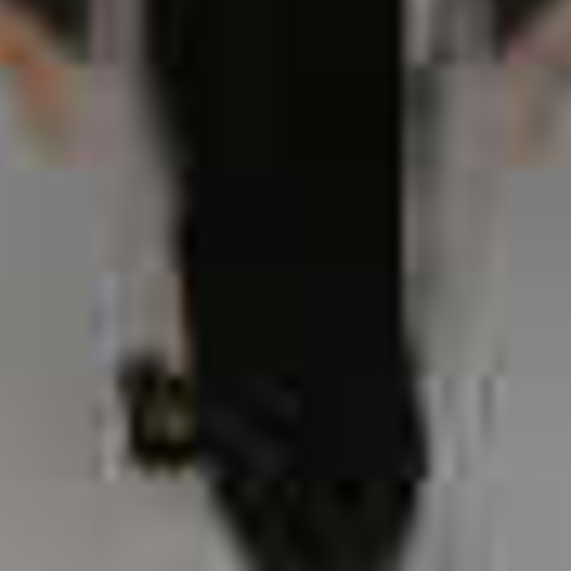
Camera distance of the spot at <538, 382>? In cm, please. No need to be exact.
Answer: 29 centimetres.
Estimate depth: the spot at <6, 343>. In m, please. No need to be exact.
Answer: 0.26 metres.
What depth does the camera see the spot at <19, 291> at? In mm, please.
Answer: 259 millimetres.
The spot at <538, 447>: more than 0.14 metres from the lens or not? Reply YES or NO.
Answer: YES.
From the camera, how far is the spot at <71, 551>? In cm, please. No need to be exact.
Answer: 28 centimetres.
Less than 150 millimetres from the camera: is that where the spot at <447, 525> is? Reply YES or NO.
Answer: NO.
